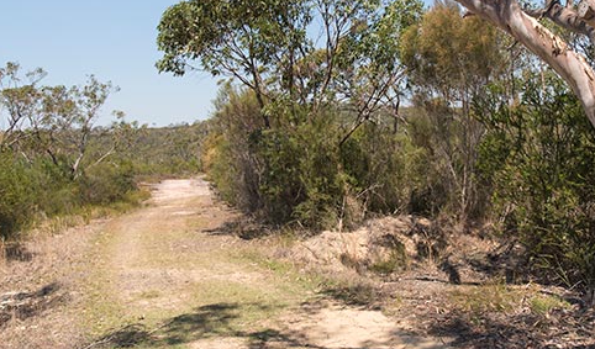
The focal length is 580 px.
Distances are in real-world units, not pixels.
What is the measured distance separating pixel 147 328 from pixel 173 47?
8481 millimetres

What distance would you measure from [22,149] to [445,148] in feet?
69.9

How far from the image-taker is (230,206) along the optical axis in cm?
2071

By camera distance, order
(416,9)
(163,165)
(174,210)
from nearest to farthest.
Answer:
(416,9)
(174,210)
(163,165)

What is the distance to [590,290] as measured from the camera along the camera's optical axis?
612 centimetres

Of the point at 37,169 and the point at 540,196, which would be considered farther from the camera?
the point at 37,169

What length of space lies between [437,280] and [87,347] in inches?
176

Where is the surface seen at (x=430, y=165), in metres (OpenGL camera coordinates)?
(2.68, 0.17, -11.50)

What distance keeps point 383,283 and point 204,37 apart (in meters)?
7.68

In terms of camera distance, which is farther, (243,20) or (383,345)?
(243,20)

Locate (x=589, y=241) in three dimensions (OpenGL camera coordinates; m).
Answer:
(3.36, -0.77, -6.46)

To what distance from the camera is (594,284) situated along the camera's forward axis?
20.5 ft

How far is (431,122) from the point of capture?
1109 cm

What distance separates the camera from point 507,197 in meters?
7.16

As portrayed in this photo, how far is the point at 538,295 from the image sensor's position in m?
6.42

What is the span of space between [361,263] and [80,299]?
4.20 m

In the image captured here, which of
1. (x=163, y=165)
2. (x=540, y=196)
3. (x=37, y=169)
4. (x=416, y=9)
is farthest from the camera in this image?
(x=163, y=165)

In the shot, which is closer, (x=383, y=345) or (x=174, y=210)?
(x=383, y=345)

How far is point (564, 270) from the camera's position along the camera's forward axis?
6.84 m

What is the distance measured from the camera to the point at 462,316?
6.08 metres

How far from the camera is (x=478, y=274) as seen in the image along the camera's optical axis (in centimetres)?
798

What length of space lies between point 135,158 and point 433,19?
4387 cm

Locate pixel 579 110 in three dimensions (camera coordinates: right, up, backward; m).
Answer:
(3.20, 0.73, -6.31)
